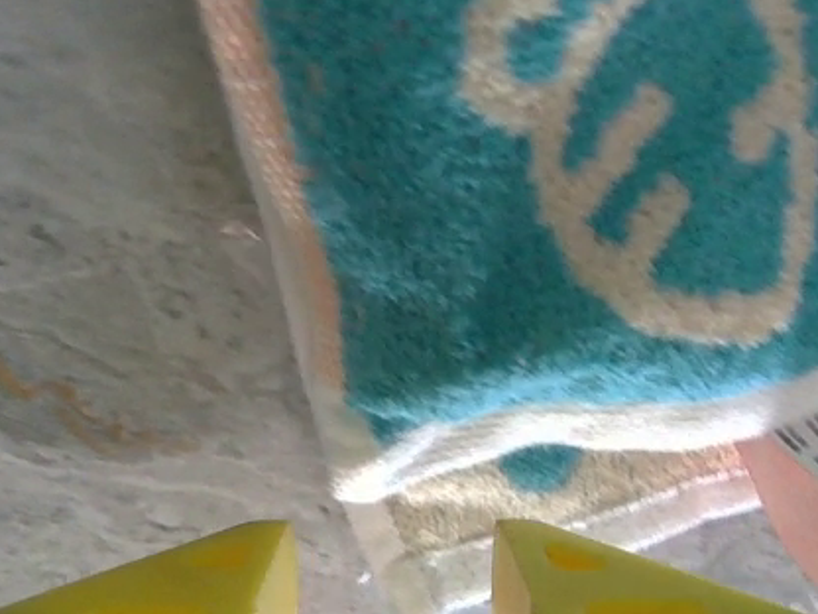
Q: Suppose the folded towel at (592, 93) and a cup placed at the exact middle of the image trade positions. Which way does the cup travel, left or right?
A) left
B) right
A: B)
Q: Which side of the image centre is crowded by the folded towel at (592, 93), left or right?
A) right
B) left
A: A)
